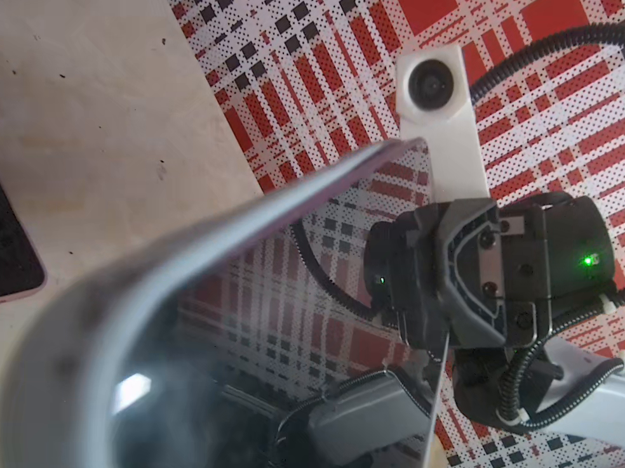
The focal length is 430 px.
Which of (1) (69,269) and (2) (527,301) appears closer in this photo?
(2) (527,301)

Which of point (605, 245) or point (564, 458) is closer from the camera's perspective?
point (605, 245)

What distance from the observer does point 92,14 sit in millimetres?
523

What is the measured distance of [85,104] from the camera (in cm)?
44.8

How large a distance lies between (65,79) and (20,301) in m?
0.218

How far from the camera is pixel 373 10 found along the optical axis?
25.55 inches

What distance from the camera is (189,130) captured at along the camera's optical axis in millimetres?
578

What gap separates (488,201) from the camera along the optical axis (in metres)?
0.189

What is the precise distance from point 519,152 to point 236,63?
0.463m

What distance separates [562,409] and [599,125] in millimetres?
444

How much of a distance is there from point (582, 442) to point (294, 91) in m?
0.704

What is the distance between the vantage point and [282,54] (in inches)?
27.83

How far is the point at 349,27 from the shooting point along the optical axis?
0.665 meters

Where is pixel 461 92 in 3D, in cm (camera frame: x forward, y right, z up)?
(20.7, 7.4, 6.4)

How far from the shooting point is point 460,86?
0.676 feet

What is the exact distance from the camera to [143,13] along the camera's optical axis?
2.025 feet

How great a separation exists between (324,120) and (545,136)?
33.3cm

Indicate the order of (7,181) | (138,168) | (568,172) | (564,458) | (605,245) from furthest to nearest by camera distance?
(564,458) → (568,172) → (138,168) → (7,181) → (605,245)

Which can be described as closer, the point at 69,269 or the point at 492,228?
the point at 492,228

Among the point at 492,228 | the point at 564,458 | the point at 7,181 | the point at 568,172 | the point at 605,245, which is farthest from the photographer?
the point at 564,458

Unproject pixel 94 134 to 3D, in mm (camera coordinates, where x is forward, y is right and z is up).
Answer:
(438, -194, 83)

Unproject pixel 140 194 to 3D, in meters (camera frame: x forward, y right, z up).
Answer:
(0.451, -0.162, 0.034)

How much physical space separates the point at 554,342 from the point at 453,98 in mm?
213
